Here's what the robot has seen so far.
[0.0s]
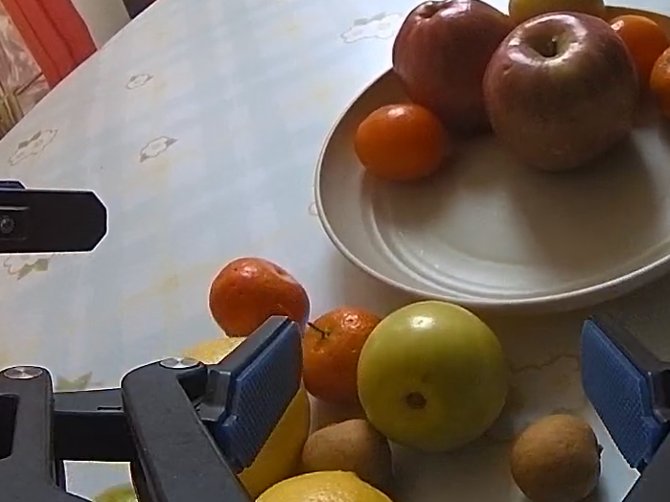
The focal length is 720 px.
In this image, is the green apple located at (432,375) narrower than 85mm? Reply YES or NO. YES
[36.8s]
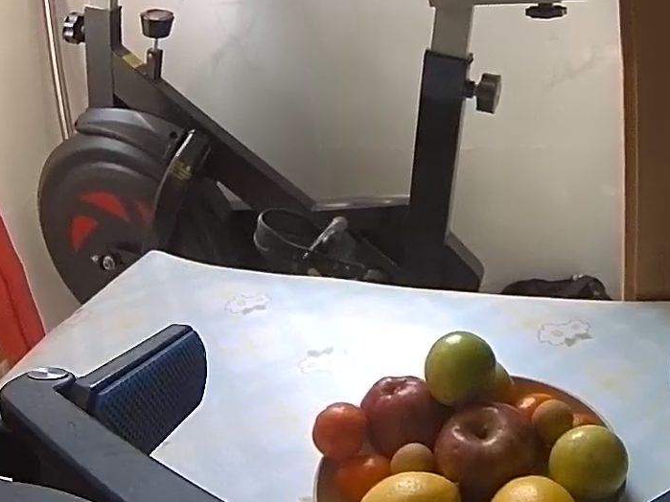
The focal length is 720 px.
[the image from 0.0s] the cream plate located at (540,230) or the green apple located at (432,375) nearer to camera The green apple
